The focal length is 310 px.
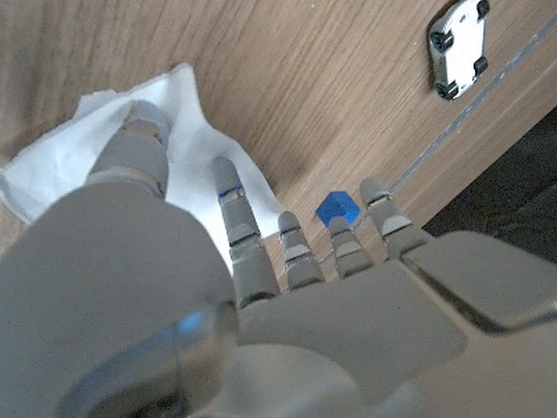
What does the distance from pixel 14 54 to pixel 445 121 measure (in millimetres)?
267

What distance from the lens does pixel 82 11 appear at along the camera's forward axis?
87 mm

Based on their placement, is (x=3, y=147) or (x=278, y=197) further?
(x=278, y=197)

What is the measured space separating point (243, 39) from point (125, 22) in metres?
0.042

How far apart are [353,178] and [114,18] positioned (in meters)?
0.184

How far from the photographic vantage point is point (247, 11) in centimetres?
11.2

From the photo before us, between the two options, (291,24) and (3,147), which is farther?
(291,24)

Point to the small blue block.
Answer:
(336, 207)

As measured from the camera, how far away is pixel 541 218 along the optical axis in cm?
50.9

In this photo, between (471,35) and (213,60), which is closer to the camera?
(213,60)

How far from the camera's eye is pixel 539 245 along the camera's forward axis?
506 mm

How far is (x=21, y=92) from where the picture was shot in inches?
3.65

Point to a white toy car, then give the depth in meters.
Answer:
(459, 42), 0.177 meters

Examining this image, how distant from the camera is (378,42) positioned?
156mm

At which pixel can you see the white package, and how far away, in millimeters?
[78, 159], 111 millimeters

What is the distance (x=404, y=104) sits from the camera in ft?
0.673

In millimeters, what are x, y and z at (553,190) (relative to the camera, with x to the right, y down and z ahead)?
(427, -26, 504)

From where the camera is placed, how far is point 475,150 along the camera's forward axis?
13.00 inches

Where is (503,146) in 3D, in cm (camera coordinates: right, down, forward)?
(25.6, -6.6, 36.7)
